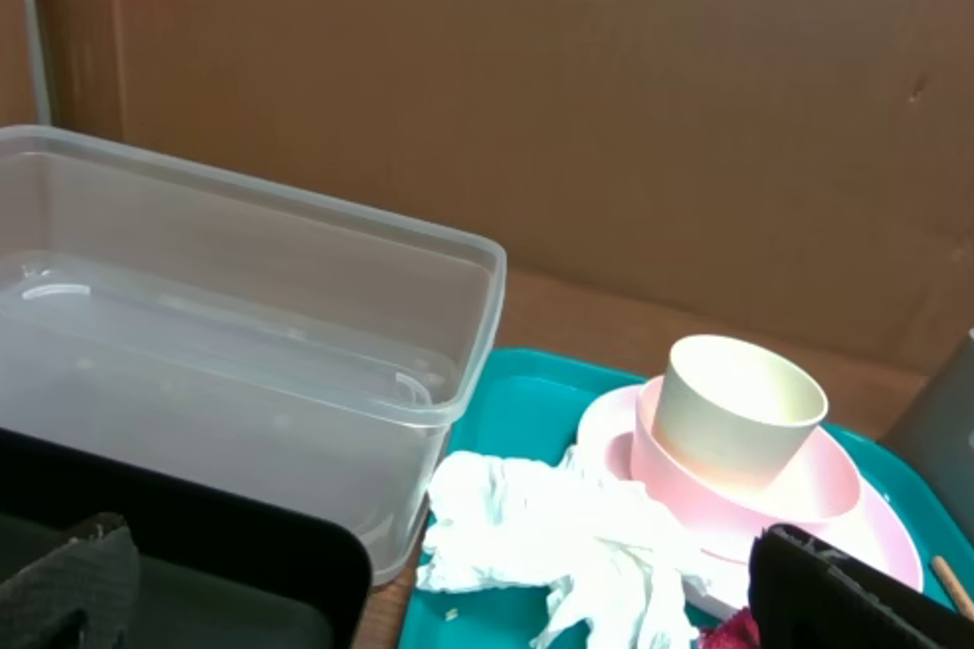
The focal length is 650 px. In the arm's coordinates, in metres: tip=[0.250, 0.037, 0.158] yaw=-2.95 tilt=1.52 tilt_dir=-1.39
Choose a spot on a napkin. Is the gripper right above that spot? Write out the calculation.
Napkin: pixel (565, 547)
Going straight down, the gripper lands: below the picture
Gap right in the picture ≈ 0.077 m
Gap up in the picture ≈ 0.123 m
Picture right, in the arm's axes = (cos(yaw), sin(yaw)) = (cos(-2.95), sin(-2.95)) = (-0.982, -0.190)
Picture up, in the arm's axes = (-sin(yaw), cos(yaw)) = (0.190, -0.982)
Move = gap right · picture right + gap up · picture up = 0.077 · (-0.982, -0.190) + 0.123 · (0.190, -0.982) = (-0.052, -0.135) m
New position = tip + move = (0.250, 0.037) + (-0.052, -0.135) = (0.198, -0.098) m
Distance to move = √((-0.052)² + (-0.135)²) = 0.145 m
Lined up (within 0.02 m)? 0.145 ≥ 0.02, so no
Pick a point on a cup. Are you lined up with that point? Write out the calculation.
Cup: pixel (733, 410)
Going straight down, the gripper lands: below the picture
Gap right in the picture ≈ 0.147 m
Gap up in the picture ≈ 0.168 m
Picture right, in the arm's axes = (cos(yaw), sin(yaw)) = (cos(-2.95), sin(-2.95)) = (-0.982, -0.190)
Picture up, in the arm's axes = (-sin(yaw), cos(yaw)) = (0.190, -0.982)
Move = gap right · picture right + gap up · picture up = 0.147 · (-0.982, -0.190) + 0.168 · (0.190, -0.982) = (-0.112, -0.193) m
New position = tip + move = (0.250, 0.037) + (-0.112, -0.193) = (0.138, -0.156) m
Distance to move = √((-0.112)² + (-0.193)²) = 0.223 m
Lined up (within 0.02 m)? 0.223 ≥ 0.02, so no
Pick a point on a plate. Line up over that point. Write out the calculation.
Plate: pixel (883, 533)
Going straight down, the gripper lands: below the picture
Gap right in the picture ≈ 0.280 m
Gap up in the picture ≈ 0.188 m
Picture right, in the arm's axes = (cos(yaw), sin(yaw)) = (cos(-2.95), sin(-2.95)) = (-0.982, -0.190)
Picture up, in the arm's axes = (-sin(yaw), cos(yaw)) = (0.190, -0.982)
Move = gap right · picture right + gap up · picture up = 0.280 · (-0.982, -0.190) + 0.188 · (0.190, -0.982) = (-0.239, -0.238) m
New position = tip + move = (0.250, 0.037) + (-0.239, -0.238) = (0.011, -0.201) m
Distance to move = √((-0.239)² + (-0.238)²) = 0.337 m
Lined up before moving (within 0.02 m)? 0.337 ≥ 0.02, so no
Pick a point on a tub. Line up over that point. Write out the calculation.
Tub: pixel (171, 301)
Going straight down, the gripper lands: below the picture
Gap right in the picture ≈ -0.162 m
Gap up in the picture ≈ 0.329 m
Picture right, in the arm's axes = (cos(yaw), sin(yaw)) = (cos(-2.95), sin(-2.95)) = (-0.982, -0.190)
Picture up, in the arm's axes = (-sin(yaw), cos(yaw)) = (0.190, -0.982)
Move = gap right · picture right + gap up · picture up = -0.162 · (-0.982, -0.190) + 0.329 · (0.190, -0.982) = (0.222, -0.292) m
New position = tip + move = (0.250, 0.037) + (0.222, -0.292) = (0.472, -0.255) m
Distance to move = √(0.222² + (-0.292)²) = 0.367 m
Lined up before moving (within 0.02 m)? 0.367 ≥ 0.02, so no
